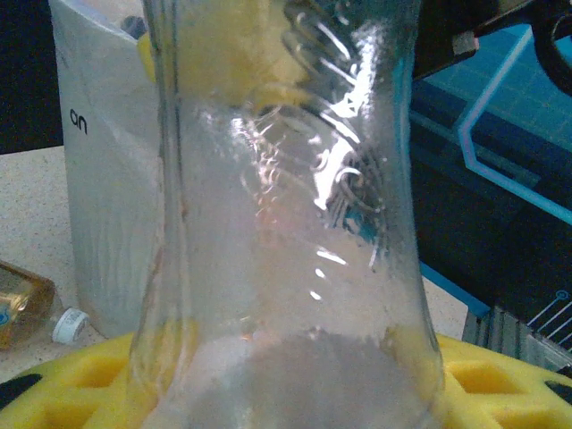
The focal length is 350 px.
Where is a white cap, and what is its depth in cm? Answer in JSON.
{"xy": [68, 328], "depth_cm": 30.8}
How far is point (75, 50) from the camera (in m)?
0.198
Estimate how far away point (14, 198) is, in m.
0.460
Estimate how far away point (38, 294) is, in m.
0.310
